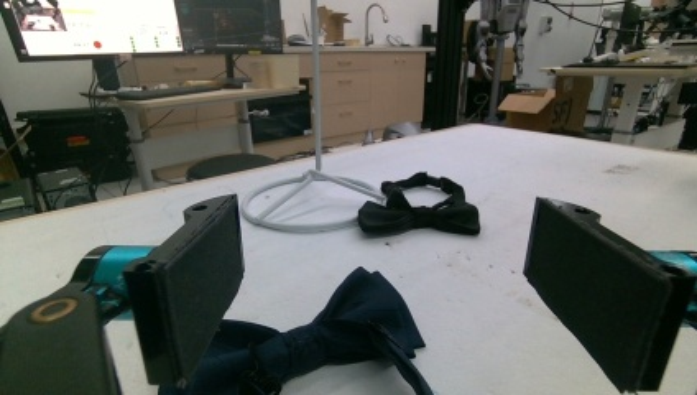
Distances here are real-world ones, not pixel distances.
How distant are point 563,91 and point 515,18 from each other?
4.578 ft

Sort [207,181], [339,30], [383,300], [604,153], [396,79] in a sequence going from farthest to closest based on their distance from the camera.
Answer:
[396,79] → [339,30] → [604,153] → [207,181] → [383,300]

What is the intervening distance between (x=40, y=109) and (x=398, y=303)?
9.901 feet

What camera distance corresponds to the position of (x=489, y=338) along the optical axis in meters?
0.18

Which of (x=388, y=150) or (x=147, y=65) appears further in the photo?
(x=147, y=65)

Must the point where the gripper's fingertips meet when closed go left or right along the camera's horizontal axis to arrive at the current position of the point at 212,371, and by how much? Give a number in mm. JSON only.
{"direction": "left", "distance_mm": 67}

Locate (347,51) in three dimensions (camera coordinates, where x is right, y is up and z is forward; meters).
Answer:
(-0.009, 1.177, 2.887)

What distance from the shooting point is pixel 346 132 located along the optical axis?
312.4cm

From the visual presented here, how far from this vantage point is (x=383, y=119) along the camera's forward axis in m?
3.31

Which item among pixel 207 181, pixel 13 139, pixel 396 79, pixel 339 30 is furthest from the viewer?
pixel 396 79

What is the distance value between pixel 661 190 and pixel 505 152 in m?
0.19

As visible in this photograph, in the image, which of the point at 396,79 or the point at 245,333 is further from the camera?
the point at 396,79

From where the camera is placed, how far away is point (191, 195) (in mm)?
376

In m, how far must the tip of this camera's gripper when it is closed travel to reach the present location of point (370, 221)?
0.17

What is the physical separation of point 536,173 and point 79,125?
8.567 ft

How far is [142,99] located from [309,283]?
133.6 cm

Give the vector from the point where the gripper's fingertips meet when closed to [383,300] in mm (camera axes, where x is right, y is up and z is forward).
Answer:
(8, -45, 70)

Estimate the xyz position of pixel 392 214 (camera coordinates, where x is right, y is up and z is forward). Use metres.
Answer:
(0.035, -0.014, 0.293)

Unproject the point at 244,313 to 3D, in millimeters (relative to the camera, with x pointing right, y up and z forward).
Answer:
(-59, -66, 201)

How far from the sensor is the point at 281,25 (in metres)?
1.92

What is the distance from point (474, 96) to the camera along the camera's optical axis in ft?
11.73

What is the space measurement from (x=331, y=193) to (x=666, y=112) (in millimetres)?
2716

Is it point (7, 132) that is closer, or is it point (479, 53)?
point (7, 132)

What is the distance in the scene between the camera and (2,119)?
6.609 feet

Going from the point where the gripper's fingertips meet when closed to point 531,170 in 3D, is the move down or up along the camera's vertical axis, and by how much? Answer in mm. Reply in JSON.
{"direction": "up", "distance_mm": 41}

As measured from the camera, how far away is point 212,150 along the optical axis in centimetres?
192.9

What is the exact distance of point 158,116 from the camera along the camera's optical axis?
7.630ft
